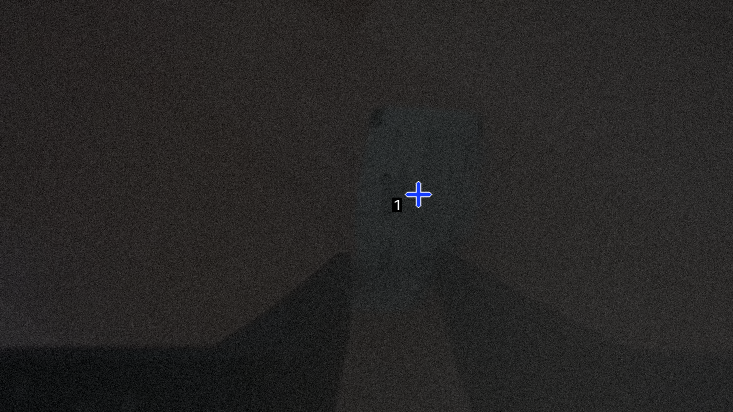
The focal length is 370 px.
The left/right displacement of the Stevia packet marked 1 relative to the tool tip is 0.3 cm to the right.
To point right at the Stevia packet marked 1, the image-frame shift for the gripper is up.
